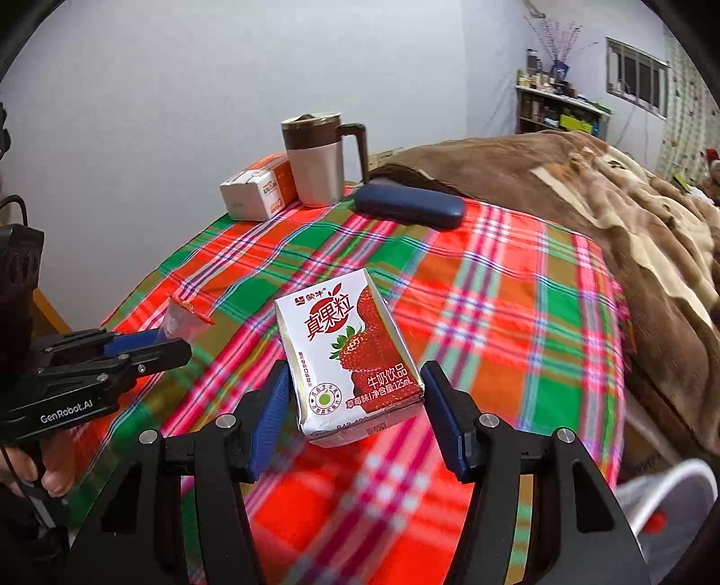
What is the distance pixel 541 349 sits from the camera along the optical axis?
190 millimetres

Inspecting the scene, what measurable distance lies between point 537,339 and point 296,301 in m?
0.20

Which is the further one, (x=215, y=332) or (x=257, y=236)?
(x=257, y=236)

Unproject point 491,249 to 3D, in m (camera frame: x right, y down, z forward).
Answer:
(0.158, -0.057, 0.285)

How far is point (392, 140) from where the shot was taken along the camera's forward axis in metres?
1.16

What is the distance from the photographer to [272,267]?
0.32 meters

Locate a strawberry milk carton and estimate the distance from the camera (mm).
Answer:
(352, 350), 114 mm

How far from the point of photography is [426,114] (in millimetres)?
1162

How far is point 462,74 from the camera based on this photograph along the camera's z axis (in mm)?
1095

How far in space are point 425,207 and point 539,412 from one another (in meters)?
0.27

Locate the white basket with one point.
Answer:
(670, 490)

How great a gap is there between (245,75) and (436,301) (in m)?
0.98

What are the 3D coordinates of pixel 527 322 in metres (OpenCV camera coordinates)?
(0.156, 0.020, 0.212)

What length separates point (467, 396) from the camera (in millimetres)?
88

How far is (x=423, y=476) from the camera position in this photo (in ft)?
0.48

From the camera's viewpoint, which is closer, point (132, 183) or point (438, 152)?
point (438, 152)

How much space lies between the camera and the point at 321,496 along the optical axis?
0.14m

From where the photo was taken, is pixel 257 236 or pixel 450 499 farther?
pixel 257 236

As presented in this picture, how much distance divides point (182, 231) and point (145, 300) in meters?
0.70
